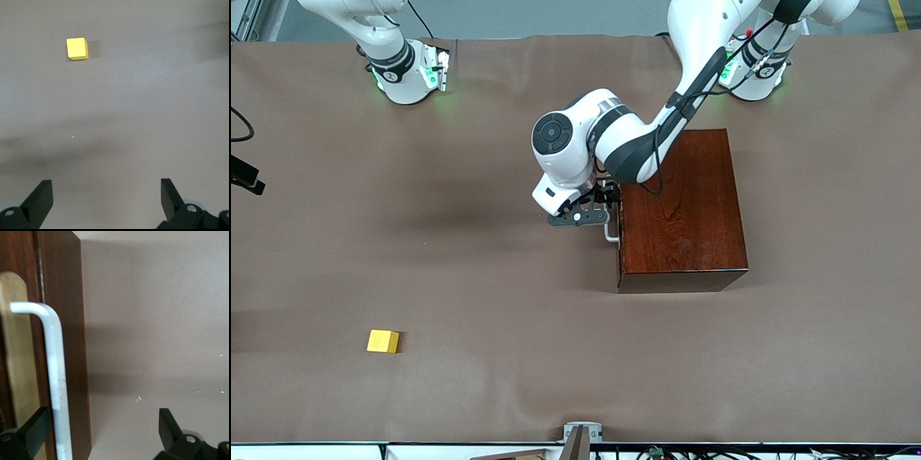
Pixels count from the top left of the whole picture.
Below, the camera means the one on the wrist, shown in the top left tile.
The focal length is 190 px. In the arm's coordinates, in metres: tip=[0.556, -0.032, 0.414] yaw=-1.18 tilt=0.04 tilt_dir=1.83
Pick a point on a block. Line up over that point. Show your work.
Block: at (77, 48)
Spot straight below the gripper: (119, 119)
Error right in the image ≈ -0.110 m
Error up in the image ≈ 0.203 m
Image right, in the arm's axes = (cos(yaw), sin(yaw)) = (cos(-1.18), sin(-1.18)) = (0.381, -0.925)
Image up, in the arm's axes = (-sin(yaw), cos(yaw)) = (0.925, 0.381)
Move = error right × image right + error up × image up = -0.110 × (0.381, -0.925) + 0.203 × (0.925, 0.381) = (0.146, 0.179) m
Goal = tip + move = (0.556, -0.032) + (0.146, 0.179) = (0.702, 0.147) m
Length of the move = √(0.146² + 0.179²) = 0.231 m
Lined up to begin with (within 0.02 m)? 0.231 ≥ 0.02, so no
